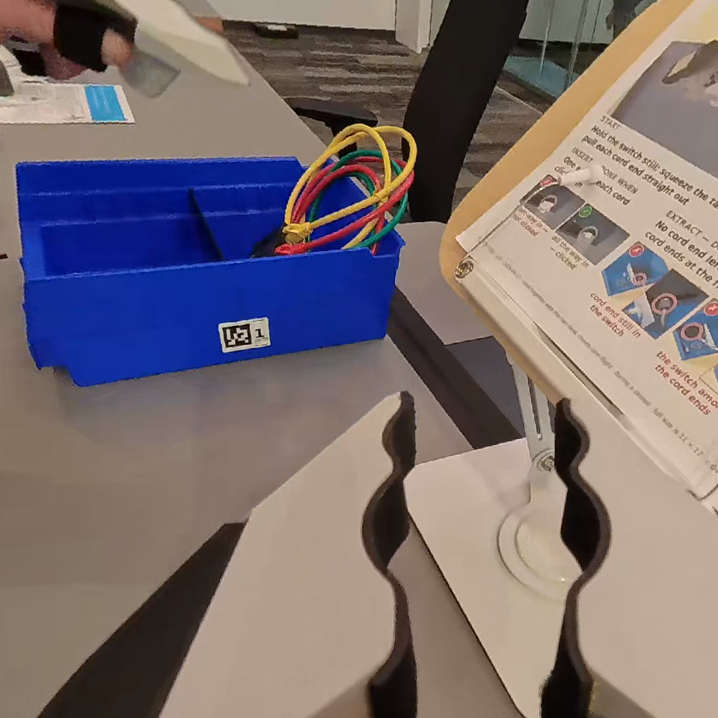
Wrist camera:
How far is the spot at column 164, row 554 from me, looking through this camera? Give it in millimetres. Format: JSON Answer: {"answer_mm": 406}
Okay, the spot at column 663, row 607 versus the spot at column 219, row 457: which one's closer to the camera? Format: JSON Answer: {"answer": "spot at column 663, row 607"}
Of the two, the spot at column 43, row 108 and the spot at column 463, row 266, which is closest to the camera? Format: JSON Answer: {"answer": "spot at column 463, row 266"}
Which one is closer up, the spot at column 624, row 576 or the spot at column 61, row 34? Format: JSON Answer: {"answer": "spot at column 624, row 576"}
